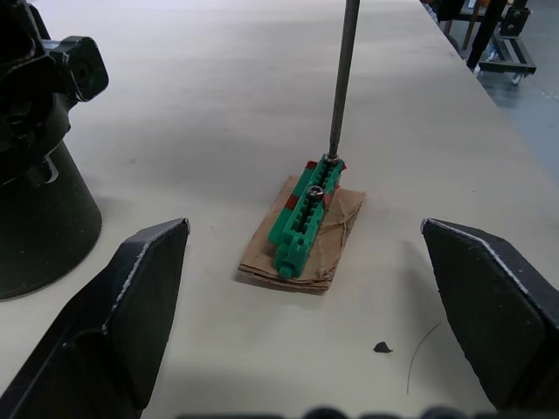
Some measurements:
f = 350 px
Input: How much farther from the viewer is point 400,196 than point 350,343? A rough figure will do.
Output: 38 millimetres
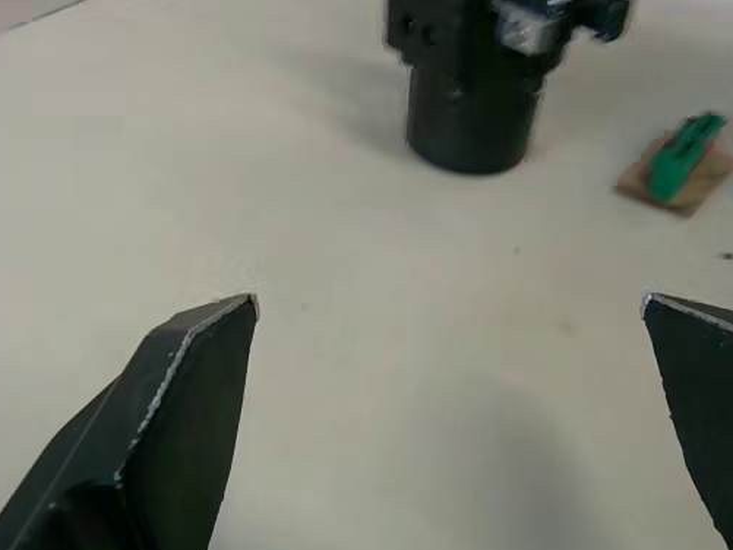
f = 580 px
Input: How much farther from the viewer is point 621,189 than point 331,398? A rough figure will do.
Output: 61 millimetres
